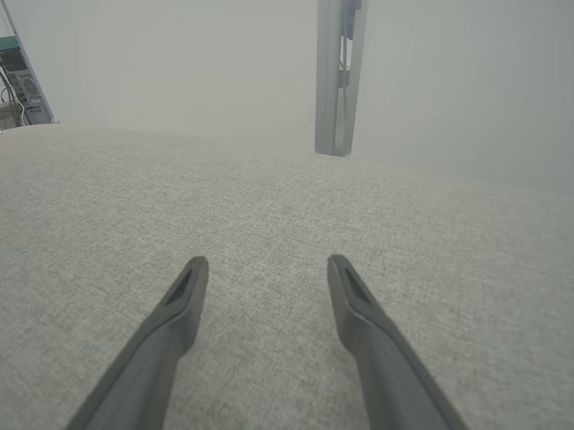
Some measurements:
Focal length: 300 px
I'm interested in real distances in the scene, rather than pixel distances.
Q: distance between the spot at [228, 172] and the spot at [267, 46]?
The distance of the spot at [228, 172] from the spot at [267, 46] is about 16.2 inches.
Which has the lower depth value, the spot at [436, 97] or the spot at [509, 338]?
Of the spot at [436, 97] and the spot at [509, 338], the one in front from the camera's view is the spot at [509, 338].
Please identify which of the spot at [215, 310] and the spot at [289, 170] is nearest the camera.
Between the spot at [215, 310] and the spot at [289, 170], the one closer to the camera is the spot at [215, 310].
